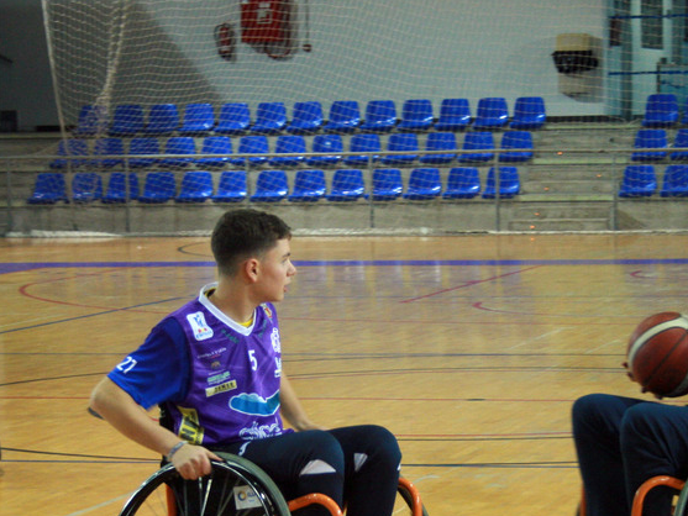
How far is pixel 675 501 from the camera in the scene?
362 centimetres

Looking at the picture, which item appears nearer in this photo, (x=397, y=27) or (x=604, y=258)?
(x=604, y=258)

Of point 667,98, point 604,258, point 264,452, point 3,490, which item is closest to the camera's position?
point 264,452

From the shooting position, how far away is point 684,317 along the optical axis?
3900 mm

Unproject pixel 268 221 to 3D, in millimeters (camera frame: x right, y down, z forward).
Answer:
(-179, -86, 3780)

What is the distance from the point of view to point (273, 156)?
20.4 meters

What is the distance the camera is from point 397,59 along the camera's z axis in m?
21.4

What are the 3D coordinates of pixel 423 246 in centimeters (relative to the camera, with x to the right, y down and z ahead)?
(90, -13, 1820)

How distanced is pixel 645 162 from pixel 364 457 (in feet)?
54.9

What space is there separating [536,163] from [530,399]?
41.9 ft

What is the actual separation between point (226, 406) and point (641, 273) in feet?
35.3

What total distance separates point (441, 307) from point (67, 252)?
7.92 meters

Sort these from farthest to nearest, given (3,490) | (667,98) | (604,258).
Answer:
(667,98) → (604,258) → (3,490)

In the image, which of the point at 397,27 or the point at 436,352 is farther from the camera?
the point at 397,27

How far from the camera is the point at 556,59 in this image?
21.1 m

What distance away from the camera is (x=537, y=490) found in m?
5.64

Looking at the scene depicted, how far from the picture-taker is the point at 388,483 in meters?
3.57

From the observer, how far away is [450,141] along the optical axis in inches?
806

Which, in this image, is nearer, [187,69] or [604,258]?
[604,258]

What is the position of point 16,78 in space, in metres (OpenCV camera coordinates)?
(-4.94, -2.71, 24.19)

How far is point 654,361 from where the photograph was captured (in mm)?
3792

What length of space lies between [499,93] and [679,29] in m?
2.73

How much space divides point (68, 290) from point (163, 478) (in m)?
10.6
